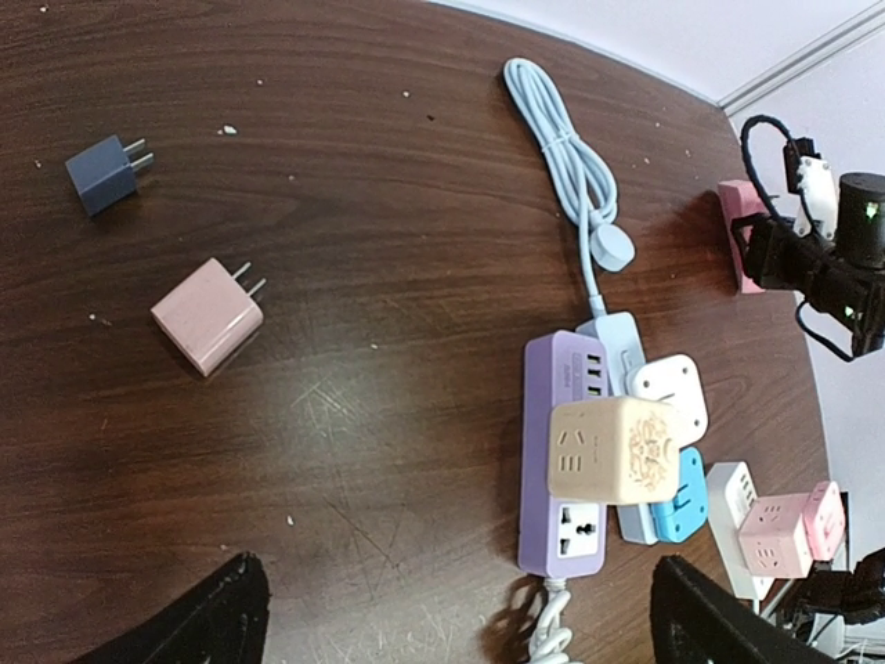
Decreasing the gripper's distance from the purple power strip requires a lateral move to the right.
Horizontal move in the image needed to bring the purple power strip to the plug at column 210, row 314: left.
